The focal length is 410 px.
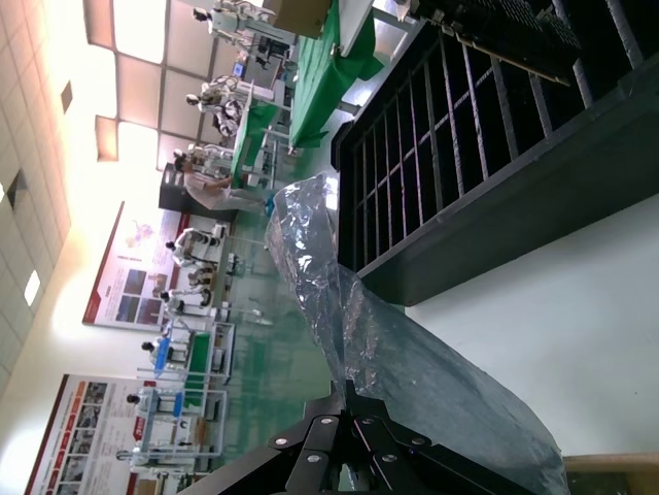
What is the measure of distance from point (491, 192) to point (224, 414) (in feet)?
21.484

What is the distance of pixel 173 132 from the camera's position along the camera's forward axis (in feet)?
25.968

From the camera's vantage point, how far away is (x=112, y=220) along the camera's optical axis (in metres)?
7.692

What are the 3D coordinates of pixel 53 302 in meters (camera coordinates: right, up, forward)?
(-4.702, -0.980, 6.872)

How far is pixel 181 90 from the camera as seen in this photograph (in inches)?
284.59

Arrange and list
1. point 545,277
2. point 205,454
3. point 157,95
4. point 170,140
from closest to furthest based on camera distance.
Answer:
point 545,277
point 205,454
point 157,95
point 170,140

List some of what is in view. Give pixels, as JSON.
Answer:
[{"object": "bag", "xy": [412, 383]}, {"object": "windows", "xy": [145, 42]}]

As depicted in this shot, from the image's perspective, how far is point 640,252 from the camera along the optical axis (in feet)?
1.267

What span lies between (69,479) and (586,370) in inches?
303.46

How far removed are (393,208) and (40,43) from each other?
21.925 ft

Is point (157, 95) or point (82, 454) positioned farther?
point (157, 95)

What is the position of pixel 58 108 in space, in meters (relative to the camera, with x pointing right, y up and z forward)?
(-4.128, 2.099, 6.143)

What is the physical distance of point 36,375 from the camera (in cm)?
638.5

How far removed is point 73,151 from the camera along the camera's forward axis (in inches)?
274.30

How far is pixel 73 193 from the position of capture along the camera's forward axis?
7305 mm

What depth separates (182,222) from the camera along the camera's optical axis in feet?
26.563

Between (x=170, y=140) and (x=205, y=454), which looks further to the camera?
(x=170, y=140)

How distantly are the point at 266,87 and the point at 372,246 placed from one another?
6583 mm
